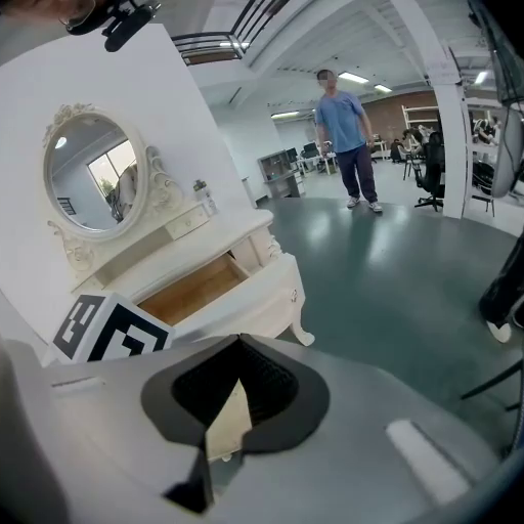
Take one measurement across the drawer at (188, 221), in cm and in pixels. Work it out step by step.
Real size ~ 16.4 cm
Opposite edges: (169, 232), (205, 212)
Size in pixels = sqrt((205 - 169)**2 + (232 - 212)**2) = 41 px
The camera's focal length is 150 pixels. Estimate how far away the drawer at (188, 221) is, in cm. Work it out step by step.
Depth = focal length * real size / size in pixels = 150 * 16.4 / 41 = 60.0 cm
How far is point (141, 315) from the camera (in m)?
0.103
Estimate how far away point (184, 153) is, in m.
0.598
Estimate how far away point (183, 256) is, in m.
0.405
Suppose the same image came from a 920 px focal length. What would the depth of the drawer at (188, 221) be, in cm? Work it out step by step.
Depth = focal length * real size / size in pixels = 920 * 16.4 / 41 = 368.0 cm
